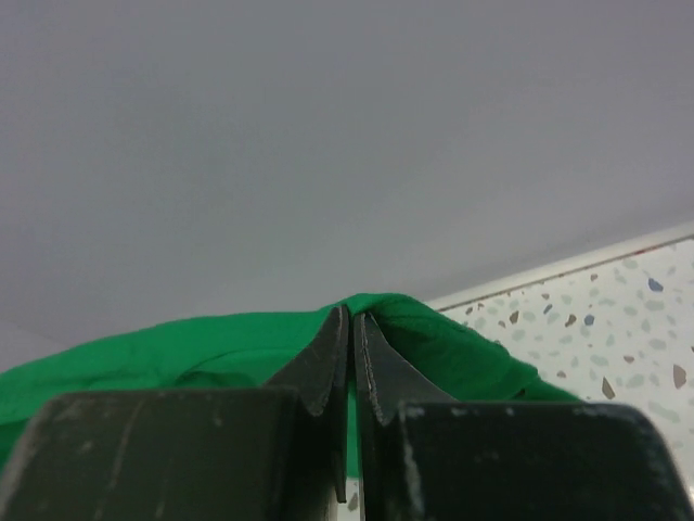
the point at column 509, row 422 to the point at column 663, row 338 dist (cm): 59.9
the point at column 61, row 130 / the point at column 88, row 135 distance (cm): 2.4
sensor-to-point at column 61, row 130 distance (cm): 41.8
the point at column 495, row 328 distance from lens (cm): 61.8
the point at column 88, row 135 distance to camera (cm): 42.4
